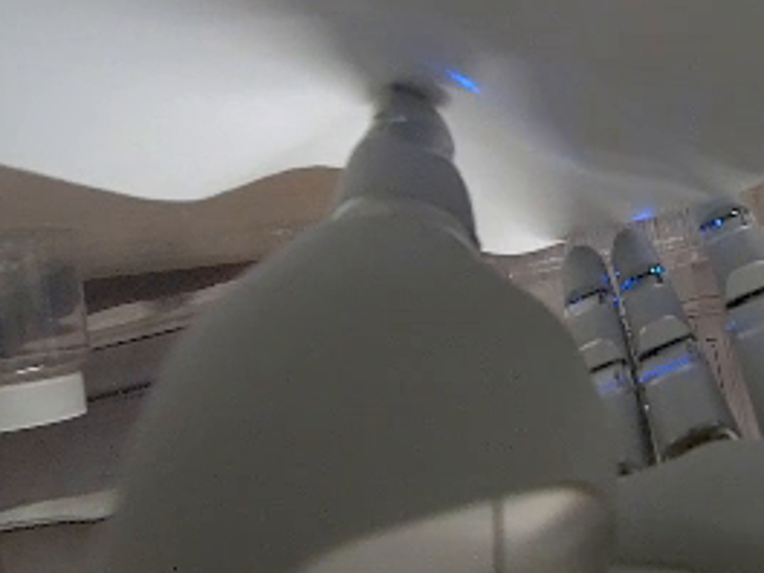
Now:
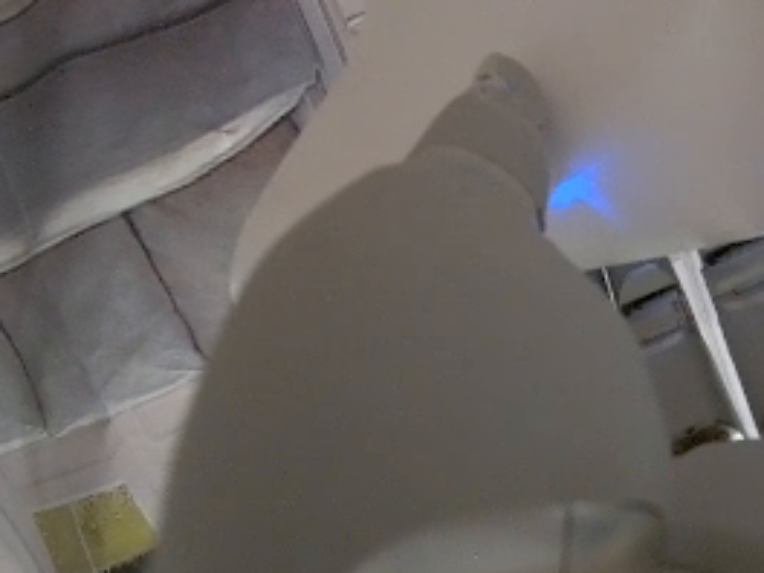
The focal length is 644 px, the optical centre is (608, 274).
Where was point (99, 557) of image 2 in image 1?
out of view
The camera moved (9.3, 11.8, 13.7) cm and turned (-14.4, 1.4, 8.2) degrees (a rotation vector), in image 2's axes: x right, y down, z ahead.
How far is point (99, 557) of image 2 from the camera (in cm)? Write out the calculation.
Same point in image 1: out of view, so can't triangulate
Depth by eye: about 63.8 cm
